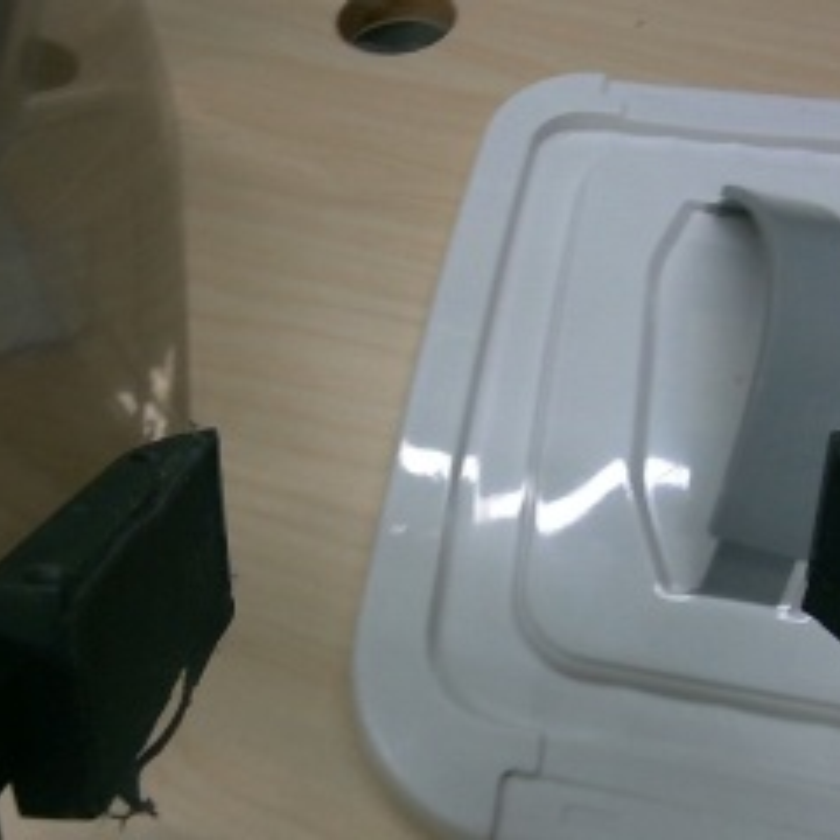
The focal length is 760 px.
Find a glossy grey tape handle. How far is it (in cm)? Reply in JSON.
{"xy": [810, 383], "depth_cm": 16.6}
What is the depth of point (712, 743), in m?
0.169
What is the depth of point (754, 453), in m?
0.167
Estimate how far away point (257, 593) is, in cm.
19.2
